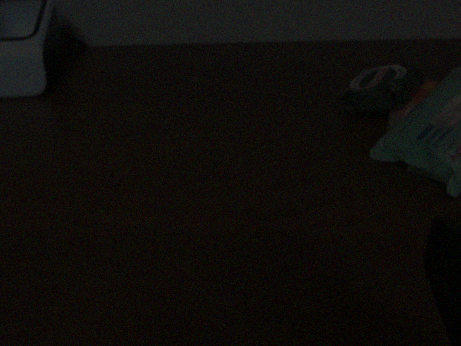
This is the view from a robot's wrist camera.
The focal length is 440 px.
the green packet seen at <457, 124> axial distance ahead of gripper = 24.1 cm.
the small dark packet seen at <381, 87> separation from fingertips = 37.3 cm.
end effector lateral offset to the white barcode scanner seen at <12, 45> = Left by 19.4 cm.
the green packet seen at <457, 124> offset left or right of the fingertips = Right by 21.3 cm.
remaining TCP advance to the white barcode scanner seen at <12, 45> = 39.0 cm.
